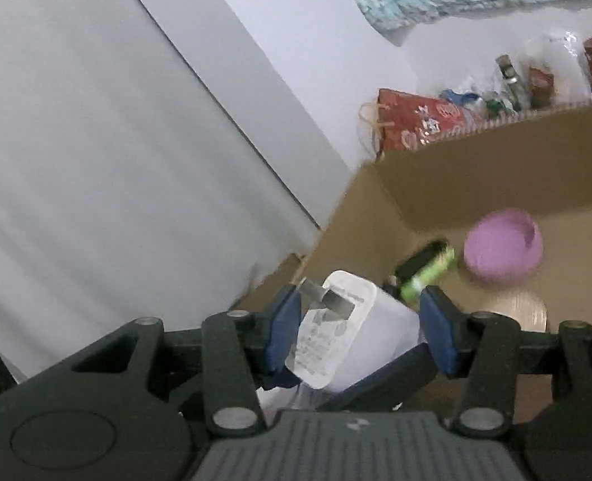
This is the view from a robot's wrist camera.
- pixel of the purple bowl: column 503, row 253
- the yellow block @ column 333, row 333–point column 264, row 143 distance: no yellow block visible
